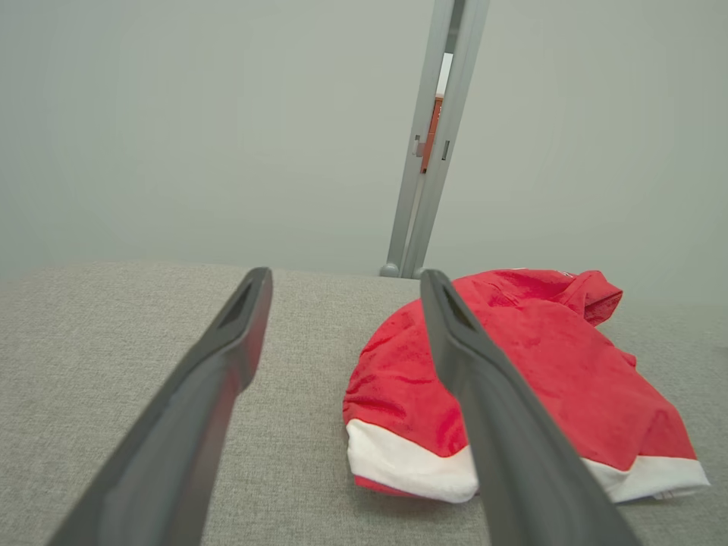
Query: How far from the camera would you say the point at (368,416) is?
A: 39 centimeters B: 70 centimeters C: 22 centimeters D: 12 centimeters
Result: C
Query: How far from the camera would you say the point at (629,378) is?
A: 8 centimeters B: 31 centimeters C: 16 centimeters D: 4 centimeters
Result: B
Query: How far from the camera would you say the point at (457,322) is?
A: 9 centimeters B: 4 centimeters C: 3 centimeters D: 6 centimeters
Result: A
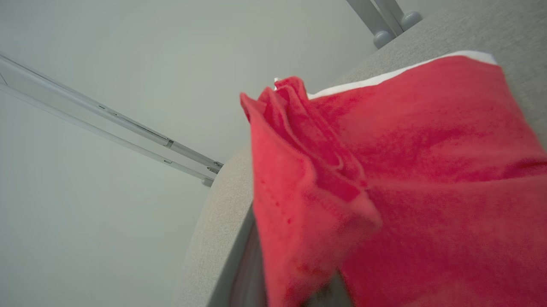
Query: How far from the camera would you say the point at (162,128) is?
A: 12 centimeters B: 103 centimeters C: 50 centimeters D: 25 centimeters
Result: B
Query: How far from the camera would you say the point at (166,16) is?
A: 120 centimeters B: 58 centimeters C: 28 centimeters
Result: B
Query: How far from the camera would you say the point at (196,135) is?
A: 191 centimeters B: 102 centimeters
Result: B
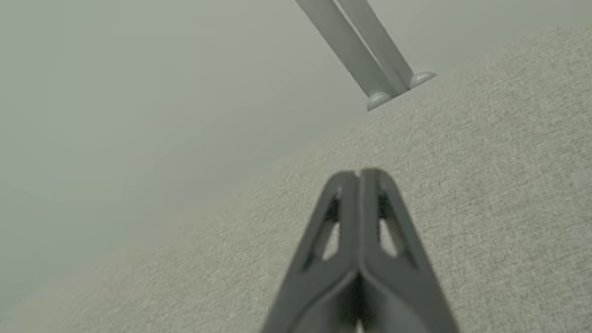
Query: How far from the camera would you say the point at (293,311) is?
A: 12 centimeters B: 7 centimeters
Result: B
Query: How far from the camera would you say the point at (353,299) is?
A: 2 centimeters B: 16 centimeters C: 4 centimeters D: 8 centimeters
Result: D
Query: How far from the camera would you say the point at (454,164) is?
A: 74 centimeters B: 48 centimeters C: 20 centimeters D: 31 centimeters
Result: D
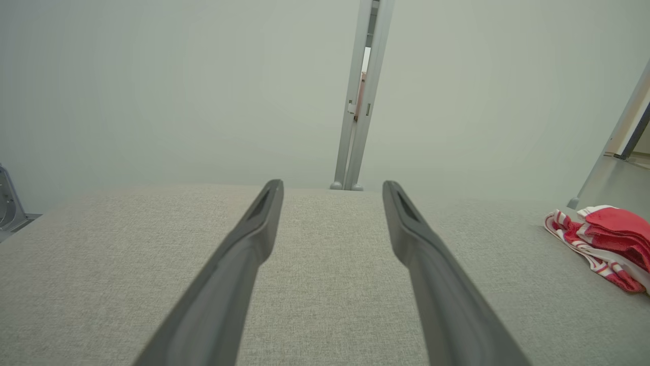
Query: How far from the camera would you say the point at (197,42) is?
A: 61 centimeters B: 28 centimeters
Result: A
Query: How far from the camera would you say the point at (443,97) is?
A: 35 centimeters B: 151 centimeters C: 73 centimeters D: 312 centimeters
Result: C
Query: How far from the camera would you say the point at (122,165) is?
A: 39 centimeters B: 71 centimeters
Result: B
